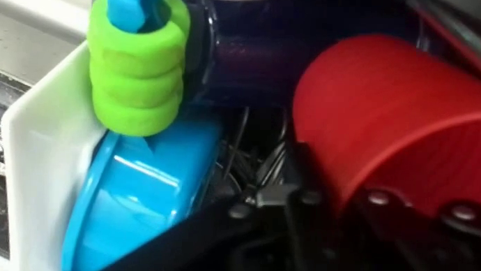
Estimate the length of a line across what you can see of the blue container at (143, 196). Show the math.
True size: about 8.3 cm
Edges: (67, 225), (220, 130)
Apparent size = sqrt((220 - 67)^2 + (225 - 130)^2) = 180 px
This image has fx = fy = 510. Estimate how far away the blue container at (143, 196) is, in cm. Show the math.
Depth = focal length * true size / apparent size = 510 * 8.3 / 180 = 23.5 cm
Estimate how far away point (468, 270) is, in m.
0.09
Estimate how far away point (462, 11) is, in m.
0.14
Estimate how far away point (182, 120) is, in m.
0.24
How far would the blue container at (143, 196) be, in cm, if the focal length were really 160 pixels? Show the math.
Depth = focal length * true size / apparent size = 160 * 8.3 / 180 = 7.4 cm
